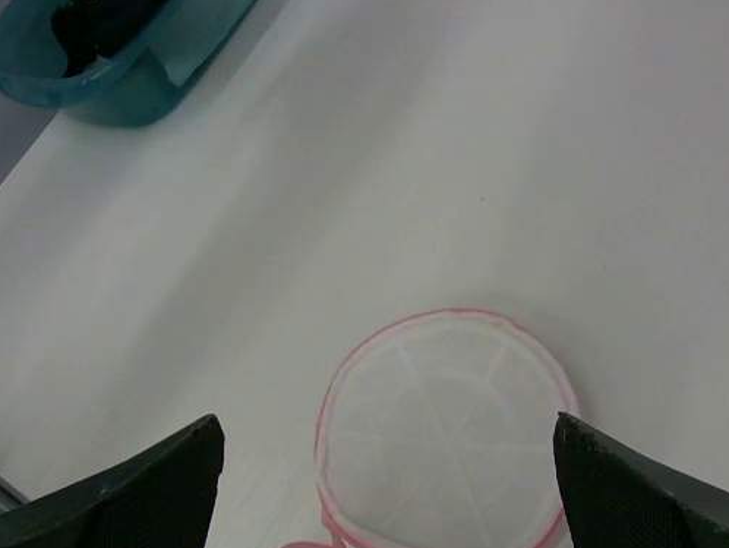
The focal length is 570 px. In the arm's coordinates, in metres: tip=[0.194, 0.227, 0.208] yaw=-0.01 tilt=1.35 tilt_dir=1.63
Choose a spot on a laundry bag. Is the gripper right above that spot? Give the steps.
Laundry bag: pixel (435, 457)
Going straight down, the gripper lands at: (499, 539)
Error right in the picture ~ -0.033 m
Error up in the picture ~ 0.049 m
Picture right, in the arm's axes = (cos(yaw), sin(yaw)) = (cos(-0.01), sin(-0.01)) = (1.000, -0.010)
Picture up, in the arm's axes = (-sin(yaw), cos(yaw)) = (0.010, 1.000)
Move = error right * picture right + error up * picture up = -0.033 * (1.000, -0.010) + 0.049 * (0.010, 1.000) = (-0.033, 0.049) m
Goal = tip + move = (0.194, 0.227) + (-0.033, 0.049) = (0.161, 0.276) m
Length of the move = sqrt((-0.033)**2 + 0.049**2) = 0.059 m
Lined up (within 0.02 m)? 0.059 >= 0.02, so no
